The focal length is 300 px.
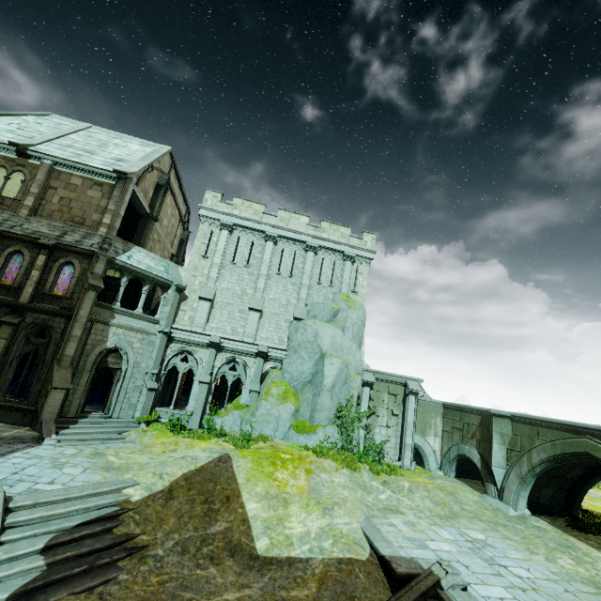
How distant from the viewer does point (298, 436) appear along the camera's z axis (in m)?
17.2

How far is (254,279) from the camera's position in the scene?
22.0m

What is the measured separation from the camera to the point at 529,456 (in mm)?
15289

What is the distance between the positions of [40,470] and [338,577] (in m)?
10.5

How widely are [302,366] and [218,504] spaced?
32.4 feet

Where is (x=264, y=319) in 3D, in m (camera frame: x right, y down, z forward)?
(-2.56, 1.36, 21.28)

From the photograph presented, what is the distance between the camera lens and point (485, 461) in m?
17.8

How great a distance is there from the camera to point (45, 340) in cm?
1522

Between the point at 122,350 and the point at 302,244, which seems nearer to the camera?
the point at 122,350

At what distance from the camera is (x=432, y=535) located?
11.2 meters

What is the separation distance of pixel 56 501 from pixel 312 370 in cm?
1337

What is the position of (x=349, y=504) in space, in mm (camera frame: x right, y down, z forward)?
(1982, 8209, 12078)

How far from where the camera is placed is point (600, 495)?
2372 centimetres

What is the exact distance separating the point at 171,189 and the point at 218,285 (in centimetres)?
1163

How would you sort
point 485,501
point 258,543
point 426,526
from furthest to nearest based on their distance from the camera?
point 485,501
point 426,526
point 258,543

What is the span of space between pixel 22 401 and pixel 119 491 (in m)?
11.0

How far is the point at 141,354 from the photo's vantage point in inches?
724

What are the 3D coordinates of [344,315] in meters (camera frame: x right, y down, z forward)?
(3.13, 1.04, 21.55)

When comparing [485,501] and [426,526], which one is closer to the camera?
[426,526]

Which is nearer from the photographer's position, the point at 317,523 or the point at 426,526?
the point at 317,523

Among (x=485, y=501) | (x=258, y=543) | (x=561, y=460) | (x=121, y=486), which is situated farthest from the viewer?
(x=485, y=501)

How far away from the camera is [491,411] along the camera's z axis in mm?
17500

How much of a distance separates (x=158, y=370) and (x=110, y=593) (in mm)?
12559
